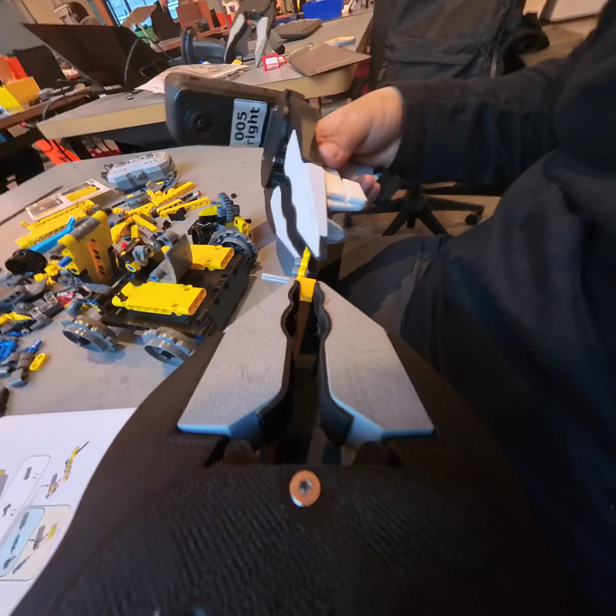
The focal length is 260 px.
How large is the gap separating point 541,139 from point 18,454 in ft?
1.605

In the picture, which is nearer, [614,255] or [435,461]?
[435,461]

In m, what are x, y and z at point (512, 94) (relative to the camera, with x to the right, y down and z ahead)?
(0.187, -0.195, 0.236)

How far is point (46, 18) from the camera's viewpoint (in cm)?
452.7

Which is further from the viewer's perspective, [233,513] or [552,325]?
[552,325]

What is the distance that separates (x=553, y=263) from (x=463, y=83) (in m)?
0.223

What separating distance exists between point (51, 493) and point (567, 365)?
0.277 m

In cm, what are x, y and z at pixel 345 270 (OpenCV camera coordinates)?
(4.8, -4.8, 32.8)

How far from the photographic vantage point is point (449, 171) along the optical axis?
0.269 metres

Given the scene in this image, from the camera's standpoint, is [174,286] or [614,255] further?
[174,286]

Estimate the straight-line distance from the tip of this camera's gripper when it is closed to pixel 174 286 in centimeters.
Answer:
11.0

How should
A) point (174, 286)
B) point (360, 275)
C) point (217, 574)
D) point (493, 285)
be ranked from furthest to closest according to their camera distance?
point (360, 275) → point (174, 286) → point (493, 285) → point (217, 574)

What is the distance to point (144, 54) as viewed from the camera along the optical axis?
0.801 meters

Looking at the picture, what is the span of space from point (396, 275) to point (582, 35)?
4.717m

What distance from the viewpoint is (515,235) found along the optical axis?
144 mm

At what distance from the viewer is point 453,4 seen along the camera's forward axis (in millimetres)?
660

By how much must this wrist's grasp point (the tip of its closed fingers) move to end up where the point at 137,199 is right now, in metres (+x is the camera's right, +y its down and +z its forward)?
(-0.251, -0.146, 0.230)

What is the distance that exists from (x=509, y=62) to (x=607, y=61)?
0.985m

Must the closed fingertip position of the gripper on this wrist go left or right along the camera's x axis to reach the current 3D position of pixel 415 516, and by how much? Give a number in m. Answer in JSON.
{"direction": "right", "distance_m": 0.019}

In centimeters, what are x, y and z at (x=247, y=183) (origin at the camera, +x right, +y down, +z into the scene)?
(-9.4, -19.1, 39.8)

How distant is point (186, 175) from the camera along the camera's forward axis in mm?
463

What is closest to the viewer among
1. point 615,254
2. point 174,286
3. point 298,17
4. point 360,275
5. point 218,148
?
point 615,254

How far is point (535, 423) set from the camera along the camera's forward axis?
0.392 ft

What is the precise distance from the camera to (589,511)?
3.97 inches

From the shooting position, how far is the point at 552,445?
113 millimetres

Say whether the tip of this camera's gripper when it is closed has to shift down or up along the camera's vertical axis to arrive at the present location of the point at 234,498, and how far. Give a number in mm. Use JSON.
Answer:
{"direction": "down", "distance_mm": 51}

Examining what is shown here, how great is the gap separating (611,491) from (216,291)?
22.8cm
